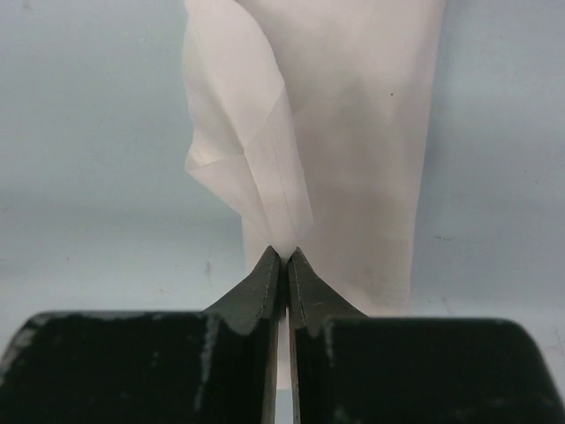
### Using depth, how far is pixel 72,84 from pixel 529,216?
It's about 23.8cm.

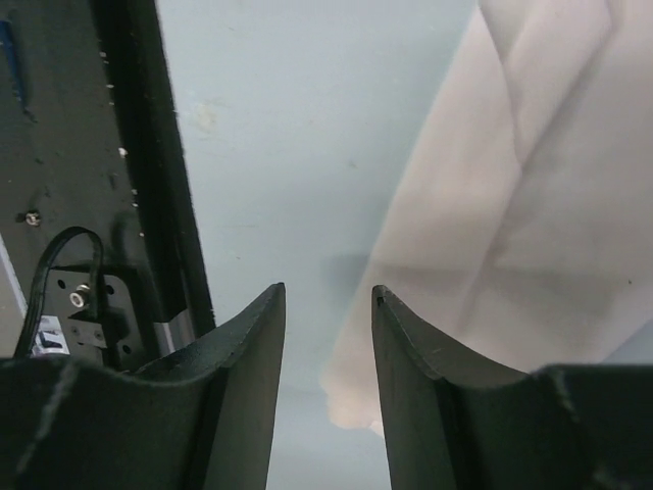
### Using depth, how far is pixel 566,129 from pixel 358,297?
It's about 10.7cm.

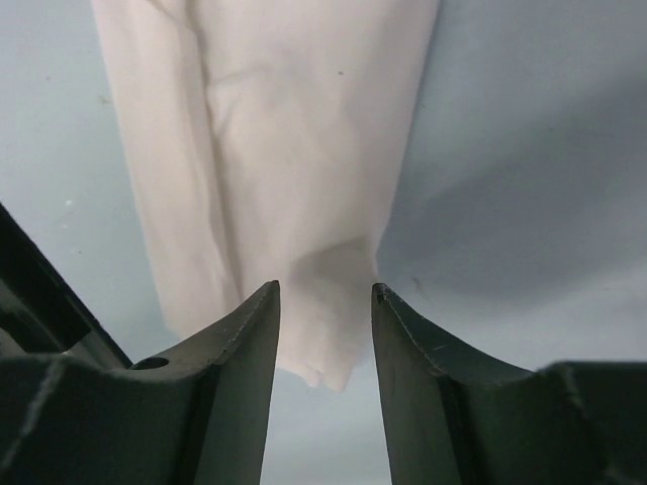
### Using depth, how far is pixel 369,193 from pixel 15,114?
It's about 15.3cm.

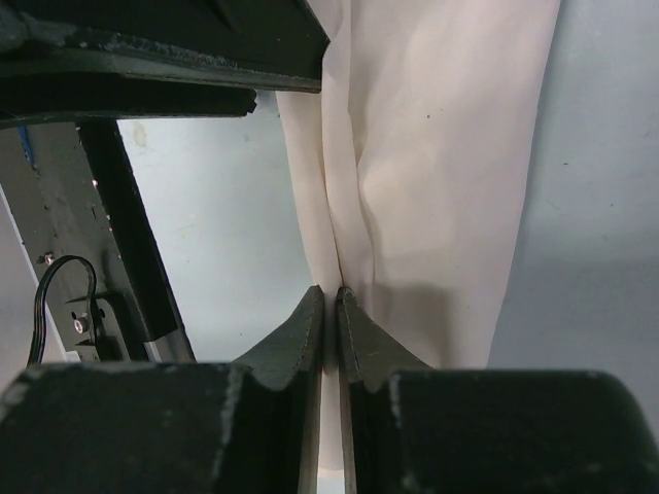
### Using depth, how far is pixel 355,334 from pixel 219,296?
It's about 12.2cm.

